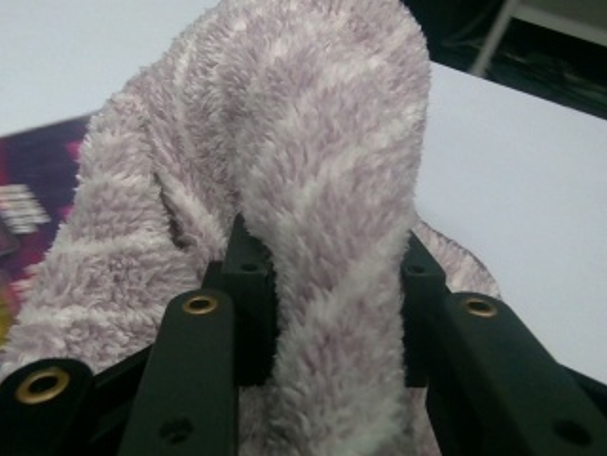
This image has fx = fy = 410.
nearest pick (point 590,90, point 69,177)	point 69,177
point 575,75 or point 515,160 in front	point 515,160
range point 69,177 to point 515,160 (mm)	245
depth of point 588,246 (mm)	215
real distance point 575,75 to point 588,246 (mm)	1888
